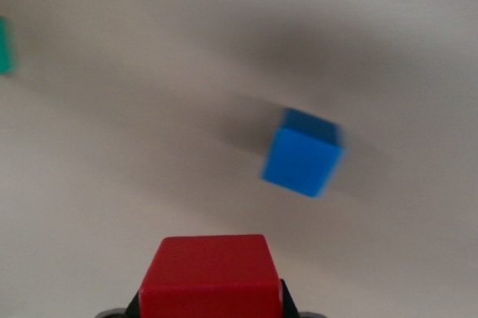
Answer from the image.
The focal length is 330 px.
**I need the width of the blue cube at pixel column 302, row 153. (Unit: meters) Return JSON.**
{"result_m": 0.052}

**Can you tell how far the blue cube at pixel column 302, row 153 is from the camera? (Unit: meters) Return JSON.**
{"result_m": 0.247}

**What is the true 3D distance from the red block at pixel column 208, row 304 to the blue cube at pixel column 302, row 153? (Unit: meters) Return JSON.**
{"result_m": 0.155}

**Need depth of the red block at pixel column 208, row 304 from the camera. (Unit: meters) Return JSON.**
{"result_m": 0.119}

